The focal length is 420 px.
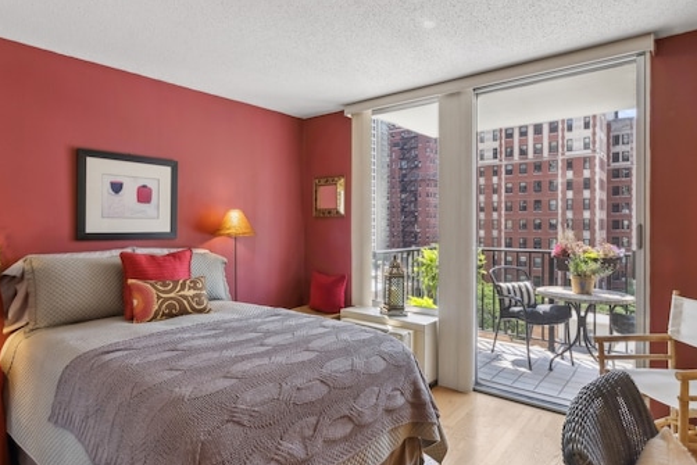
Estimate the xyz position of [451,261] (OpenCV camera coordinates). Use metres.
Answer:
(0.83, 0.24, 3.47)

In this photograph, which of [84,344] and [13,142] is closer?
[84,344]

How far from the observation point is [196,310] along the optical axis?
2654mm

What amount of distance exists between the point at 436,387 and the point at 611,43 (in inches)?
109

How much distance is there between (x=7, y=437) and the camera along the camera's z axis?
212cm

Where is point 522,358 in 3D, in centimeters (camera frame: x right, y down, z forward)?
(170, 125, 424)

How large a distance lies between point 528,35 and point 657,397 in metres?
2.13

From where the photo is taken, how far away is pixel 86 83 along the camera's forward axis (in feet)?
9.35

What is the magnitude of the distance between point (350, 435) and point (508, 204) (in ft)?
11.1

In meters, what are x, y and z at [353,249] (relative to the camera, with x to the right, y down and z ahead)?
(0.04, 0.17, 4.14)

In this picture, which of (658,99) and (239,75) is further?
(239,75)

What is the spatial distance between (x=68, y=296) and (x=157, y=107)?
1.64m

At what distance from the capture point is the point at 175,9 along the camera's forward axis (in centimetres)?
221

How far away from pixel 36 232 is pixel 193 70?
1.57 meters

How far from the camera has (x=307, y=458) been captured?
1521 millimetres

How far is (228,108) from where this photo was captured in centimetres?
380

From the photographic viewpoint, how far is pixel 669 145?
270 centimetres

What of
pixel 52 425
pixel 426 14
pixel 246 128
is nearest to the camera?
pixel 52 425

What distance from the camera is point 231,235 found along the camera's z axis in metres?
3.62

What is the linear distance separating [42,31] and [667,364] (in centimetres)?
432

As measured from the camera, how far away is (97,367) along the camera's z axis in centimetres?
171

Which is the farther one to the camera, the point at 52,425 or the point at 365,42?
the point at 365,42

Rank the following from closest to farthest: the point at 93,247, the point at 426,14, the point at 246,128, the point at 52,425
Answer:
1. the point at 52,425
2. the point at 426,14
3. the point at 93,247
4. the point at 246,128
